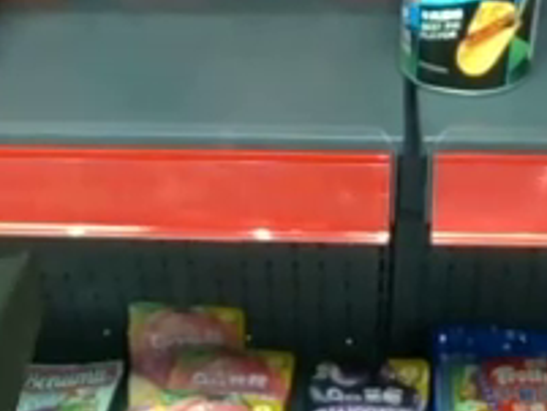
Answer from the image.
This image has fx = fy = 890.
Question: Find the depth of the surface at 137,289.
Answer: I'd say 86.4 cm.

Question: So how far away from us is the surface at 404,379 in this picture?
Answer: The surface at 404,379 sits about 79.7 cm away.

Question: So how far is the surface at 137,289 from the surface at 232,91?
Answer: Estimated: 45.7 cm.

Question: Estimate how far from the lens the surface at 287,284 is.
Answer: The camera is 84.0 cm from the surface at 287,284.

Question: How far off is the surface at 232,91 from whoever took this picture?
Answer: 44.3 cm from the camera.

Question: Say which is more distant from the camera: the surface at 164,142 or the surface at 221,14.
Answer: It's the surface at 221,14.

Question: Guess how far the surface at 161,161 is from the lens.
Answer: It's roughly 40.6 cm from the lens.

